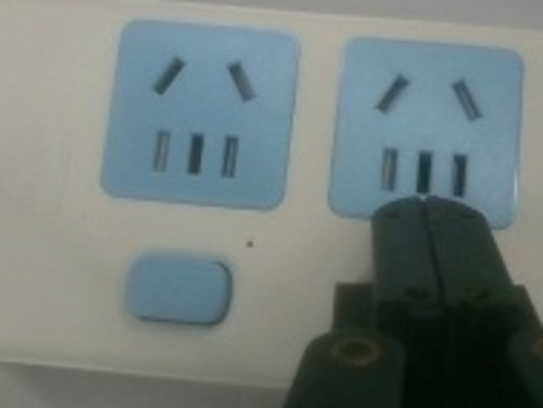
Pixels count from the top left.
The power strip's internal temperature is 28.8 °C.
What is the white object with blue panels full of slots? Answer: A power strip
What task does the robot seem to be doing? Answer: It seems to be reaching towards the power strip, perhaps to press its switch or plug something in.
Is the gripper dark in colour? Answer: Yes, it is.
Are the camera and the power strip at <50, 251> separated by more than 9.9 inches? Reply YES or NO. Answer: NO
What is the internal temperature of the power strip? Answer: 28.8 °C
